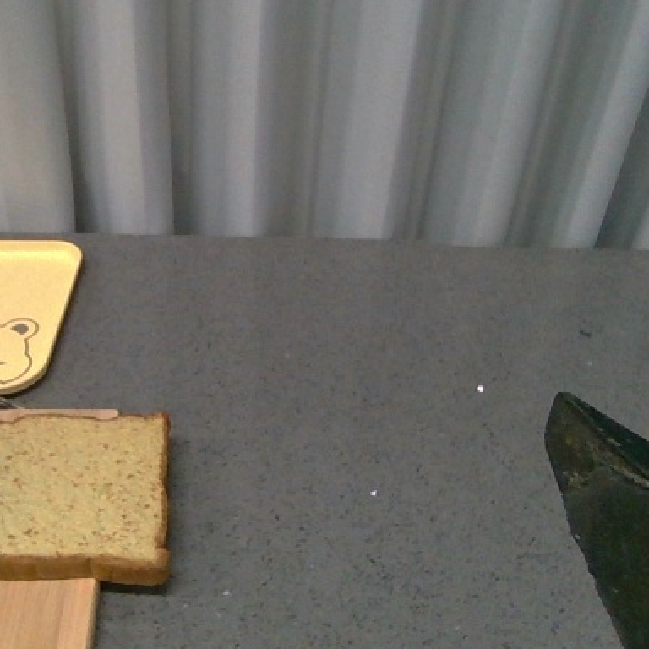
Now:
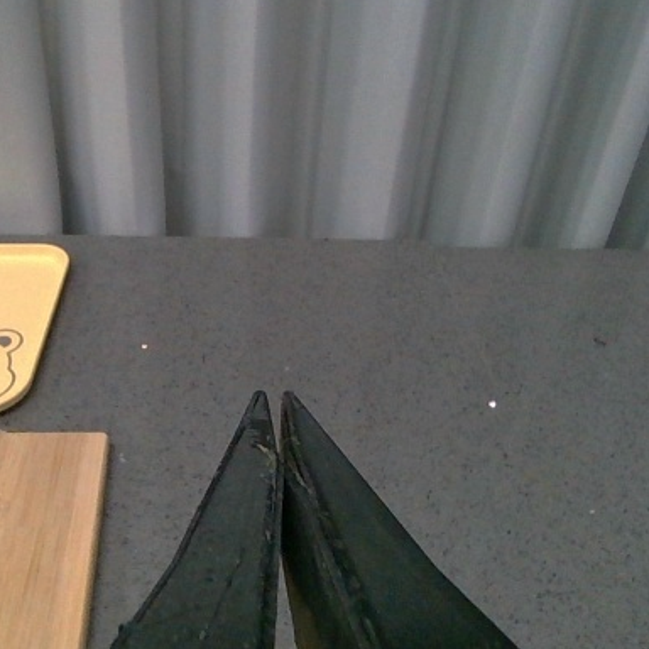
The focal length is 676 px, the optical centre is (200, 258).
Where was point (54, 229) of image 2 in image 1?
[68, 227]
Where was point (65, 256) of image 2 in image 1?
[77, 251]
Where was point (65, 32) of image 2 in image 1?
[80, 41]
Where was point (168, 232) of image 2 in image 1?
[175, 231]
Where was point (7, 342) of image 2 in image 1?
[24, 329]
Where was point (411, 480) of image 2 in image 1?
[402, 455]
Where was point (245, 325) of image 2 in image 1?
[249, 316]
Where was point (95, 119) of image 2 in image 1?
[107, 122]
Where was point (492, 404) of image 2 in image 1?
[480, 389]
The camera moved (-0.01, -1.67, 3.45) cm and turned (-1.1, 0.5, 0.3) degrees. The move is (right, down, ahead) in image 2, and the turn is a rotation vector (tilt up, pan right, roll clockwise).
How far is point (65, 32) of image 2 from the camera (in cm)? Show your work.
Same point in image 1: (80, 41)
Lens distortion: small
With the camera's turn undone = (80, 41) rotated by (1.1, -0.5, -0.3) degrees = (72, 27)
Parallax in x = 72 - 65 = 7 px, too small to triangulate
Estimated depth: about 62.7 cm
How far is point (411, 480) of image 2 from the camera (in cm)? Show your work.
Same point in image 1: (402, 455)
Lens distortion: small
With the camera's turn undone = (402, 455) rotated by (1.1, -0.5, -0.3) degrees = (396, 439)
Parallax in y = 439 - 480 = -41 px
Pixels from centre = 439 - 258 = 181 px
Depth = (focal length * move down - pixels from centre * move ahead) / parallax = (676 * (-1.67) - 181 * 3.45) / (-41) = (-1128.92 - 624.45) / (-41) = -1753.37 / (-41) = 42.8 cm
